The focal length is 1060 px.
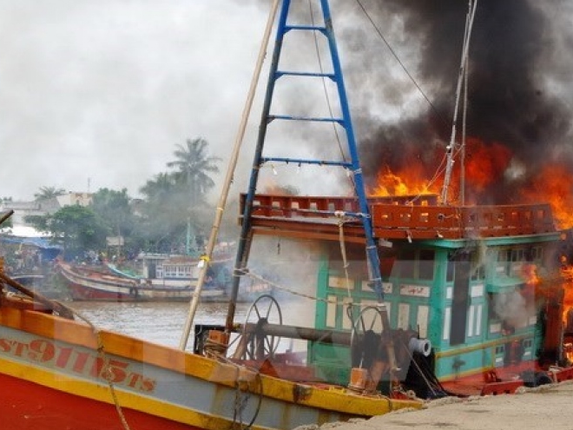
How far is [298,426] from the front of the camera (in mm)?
13719

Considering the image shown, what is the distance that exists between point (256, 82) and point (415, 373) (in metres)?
4.73

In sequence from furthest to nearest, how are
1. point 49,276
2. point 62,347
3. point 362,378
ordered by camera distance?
point 49,276 → point 362,378 → point 62,347

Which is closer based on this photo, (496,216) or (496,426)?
(496,426)

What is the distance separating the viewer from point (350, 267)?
53.6ft

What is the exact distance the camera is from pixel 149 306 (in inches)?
1983

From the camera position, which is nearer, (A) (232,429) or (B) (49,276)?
(A) (232,429)

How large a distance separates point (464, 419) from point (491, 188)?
31.1ft

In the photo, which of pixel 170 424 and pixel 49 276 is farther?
pixel 49 276

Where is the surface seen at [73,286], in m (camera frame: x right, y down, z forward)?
(-9.75, 3.26, 48.59)

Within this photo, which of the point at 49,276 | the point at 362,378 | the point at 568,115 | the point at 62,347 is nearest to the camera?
the point at 62,347

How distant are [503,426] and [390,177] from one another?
8.95m

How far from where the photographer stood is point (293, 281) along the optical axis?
17156 mm

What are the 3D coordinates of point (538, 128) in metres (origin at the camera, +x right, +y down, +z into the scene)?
(5.50, -1.89, 23.16)

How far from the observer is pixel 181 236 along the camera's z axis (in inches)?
1912

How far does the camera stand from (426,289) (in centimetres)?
1563

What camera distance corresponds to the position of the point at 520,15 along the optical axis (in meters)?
23.7

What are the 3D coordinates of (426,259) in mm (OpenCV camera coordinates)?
(2061, 651, 15611)

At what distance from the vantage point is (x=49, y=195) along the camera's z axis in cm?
3796

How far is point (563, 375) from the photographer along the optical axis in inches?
677

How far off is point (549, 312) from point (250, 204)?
6.01 m

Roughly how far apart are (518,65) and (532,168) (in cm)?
270

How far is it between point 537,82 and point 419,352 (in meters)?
10.5
